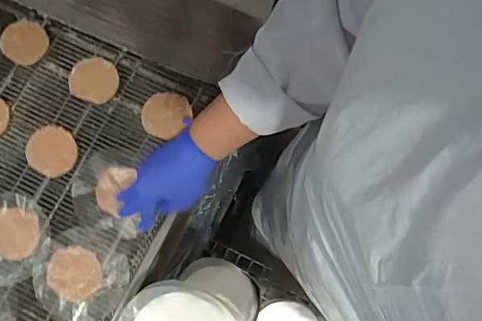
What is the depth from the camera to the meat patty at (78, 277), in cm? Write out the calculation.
Edges: (46, 274), (104, 274)
Actual size across the view ≈ 7.5 cm
Size in the image = 104 − 46 = 58 px
Focal length ≈ 460 px
Distance = focal length × actual size ÷ size in the image = 460 × 7.5 ÷ 58 = 59.5 cm
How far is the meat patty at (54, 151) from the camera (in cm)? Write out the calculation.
Edges: (51, 124), (51, 178)
Actual size across the view ≈ 7.4 cm
Size in the image = 178 − 124 = 54 px
Distance = focal length × actual size ÷ size in the image = 460 × 7.4 ÷ 54 = 63.0 cm
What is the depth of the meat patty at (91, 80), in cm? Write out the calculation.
Edges: (68, 80), (119, 80)
Actual size across the view ≈ 7.3 cm
Size in the image = 119 − 68 = 51 px
Distance = focal length × actual size ÷ size in the image = 460 × 7.3 ÷ 51 = 65.8 cm
